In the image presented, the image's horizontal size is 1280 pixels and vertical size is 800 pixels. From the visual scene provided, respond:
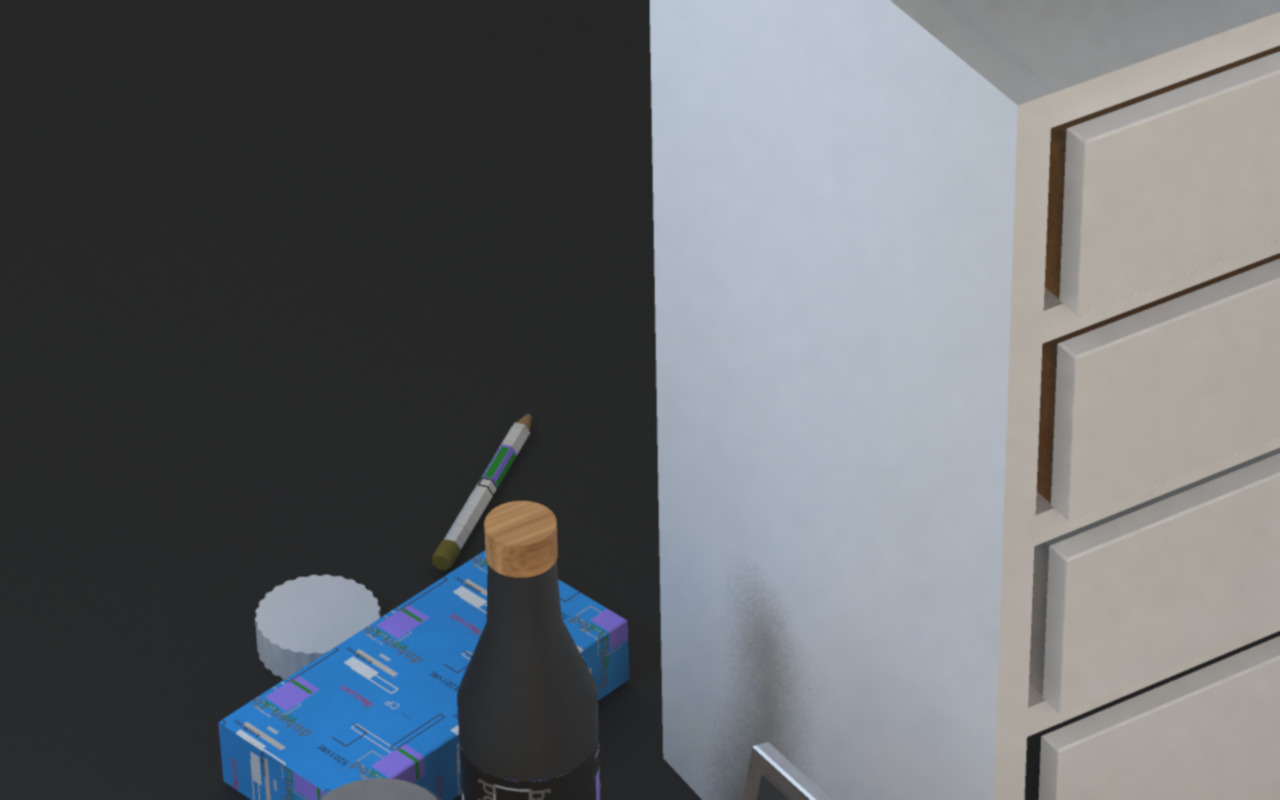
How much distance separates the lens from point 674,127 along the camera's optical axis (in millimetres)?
2083

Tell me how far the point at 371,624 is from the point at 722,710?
0.193 m

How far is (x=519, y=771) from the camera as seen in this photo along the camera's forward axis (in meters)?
2.122

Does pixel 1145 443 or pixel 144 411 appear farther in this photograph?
pixel 144 411

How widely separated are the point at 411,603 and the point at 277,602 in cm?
7.2

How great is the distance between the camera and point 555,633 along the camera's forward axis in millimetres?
2104

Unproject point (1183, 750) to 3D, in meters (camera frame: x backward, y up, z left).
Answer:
(-2.057, -0.144, -0.223)

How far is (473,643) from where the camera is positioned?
232.1 centimetres

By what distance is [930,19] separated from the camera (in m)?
1.873

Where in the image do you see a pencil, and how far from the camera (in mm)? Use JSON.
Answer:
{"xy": [481, 494], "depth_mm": 2456}

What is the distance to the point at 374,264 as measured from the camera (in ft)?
8.632

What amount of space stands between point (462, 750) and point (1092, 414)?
364mm

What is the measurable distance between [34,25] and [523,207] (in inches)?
13.24

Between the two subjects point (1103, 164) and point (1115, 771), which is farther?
point (1115, 771)

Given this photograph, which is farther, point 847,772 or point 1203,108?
point 847,772

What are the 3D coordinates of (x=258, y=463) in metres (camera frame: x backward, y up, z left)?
(-2.495, -0.032, 0.190)

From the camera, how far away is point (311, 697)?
229.2 centimetres

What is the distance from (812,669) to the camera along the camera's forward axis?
2138 mm

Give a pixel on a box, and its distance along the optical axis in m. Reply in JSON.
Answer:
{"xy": [392, 696], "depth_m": 2.292}
